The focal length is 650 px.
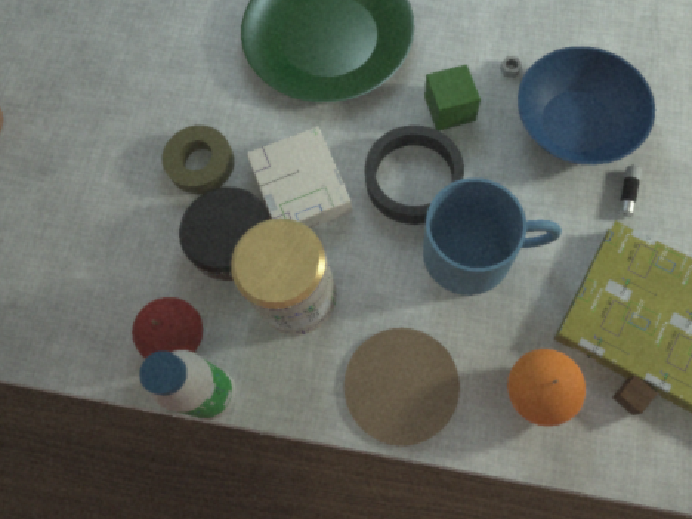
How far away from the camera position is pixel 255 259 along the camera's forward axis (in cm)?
51.1

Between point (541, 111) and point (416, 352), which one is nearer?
point (416, 352)

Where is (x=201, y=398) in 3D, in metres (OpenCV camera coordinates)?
(-0.109, 0.105, 0.503)

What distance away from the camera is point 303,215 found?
1.997 ft

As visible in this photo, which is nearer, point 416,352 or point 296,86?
point 416,352

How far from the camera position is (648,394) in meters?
0.541

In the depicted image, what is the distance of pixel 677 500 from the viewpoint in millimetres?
535

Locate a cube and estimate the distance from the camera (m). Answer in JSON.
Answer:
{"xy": [635, 395], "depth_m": 0.541}

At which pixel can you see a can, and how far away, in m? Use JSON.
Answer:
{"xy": [219, 228], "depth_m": 0.603}

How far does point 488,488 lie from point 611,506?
0.259m

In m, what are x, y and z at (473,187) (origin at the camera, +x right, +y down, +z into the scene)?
(0.112, -0.064, 0.566)

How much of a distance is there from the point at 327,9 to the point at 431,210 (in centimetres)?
29.7

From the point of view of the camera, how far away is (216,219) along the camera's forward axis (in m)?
0.606

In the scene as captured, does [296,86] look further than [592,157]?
Yes

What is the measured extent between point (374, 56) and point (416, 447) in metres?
0.395

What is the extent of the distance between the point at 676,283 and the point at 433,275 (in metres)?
0.216

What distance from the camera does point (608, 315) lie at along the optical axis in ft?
1.851

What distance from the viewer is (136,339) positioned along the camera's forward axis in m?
0.564

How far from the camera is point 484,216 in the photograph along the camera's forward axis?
2.035 feet
